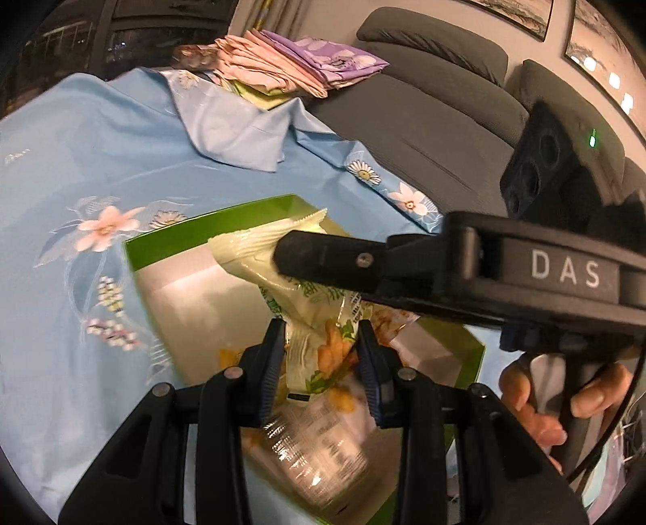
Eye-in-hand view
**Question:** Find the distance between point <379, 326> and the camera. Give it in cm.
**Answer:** Approx. 20.2 cm

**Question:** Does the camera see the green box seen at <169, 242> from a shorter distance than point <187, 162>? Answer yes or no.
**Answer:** Yes

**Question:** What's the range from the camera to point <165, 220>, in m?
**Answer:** Approx. 0.277 m

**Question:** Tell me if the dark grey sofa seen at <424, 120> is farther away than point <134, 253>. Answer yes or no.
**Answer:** Yes

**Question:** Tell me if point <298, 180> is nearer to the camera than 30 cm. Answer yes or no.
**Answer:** No

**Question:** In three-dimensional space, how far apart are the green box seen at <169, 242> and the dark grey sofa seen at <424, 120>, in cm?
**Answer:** Approx. 64.5 cm

